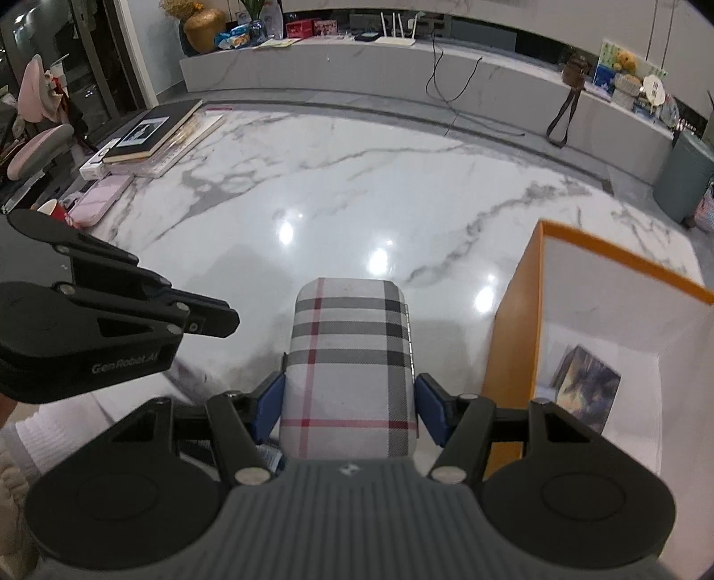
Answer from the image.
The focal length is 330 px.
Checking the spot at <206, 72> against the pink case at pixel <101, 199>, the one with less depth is the pink case at pixel <101, 199>.
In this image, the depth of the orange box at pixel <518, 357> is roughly 7.0 in.
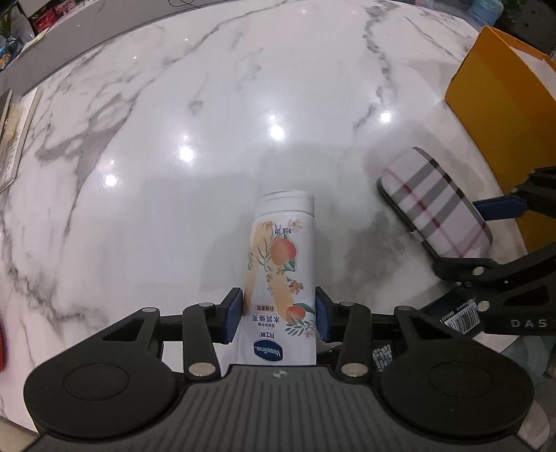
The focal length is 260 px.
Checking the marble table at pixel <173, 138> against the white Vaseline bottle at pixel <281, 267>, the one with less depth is the white Vaseline bottle.
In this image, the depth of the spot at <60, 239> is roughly 7.1 in.
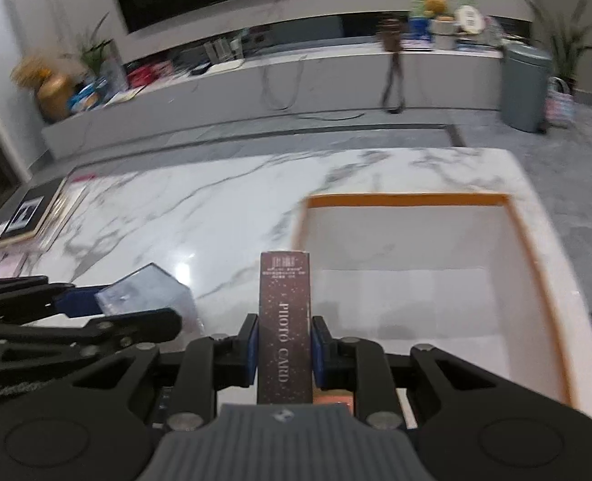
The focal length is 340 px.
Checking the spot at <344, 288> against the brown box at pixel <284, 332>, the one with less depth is the brown box at pixel <284, 332>.
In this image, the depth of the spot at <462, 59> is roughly 53.0 in.
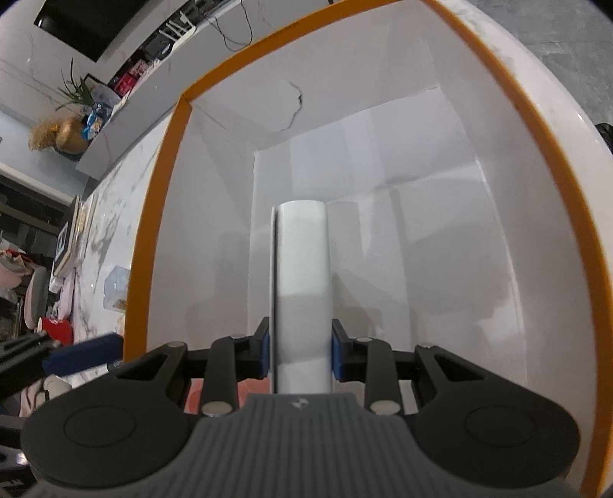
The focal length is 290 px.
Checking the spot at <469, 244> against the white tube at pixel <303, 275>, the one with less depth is the white tube at pixel <303, 275>.
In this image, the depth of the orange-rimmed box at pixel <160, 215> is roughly 8.2 in.
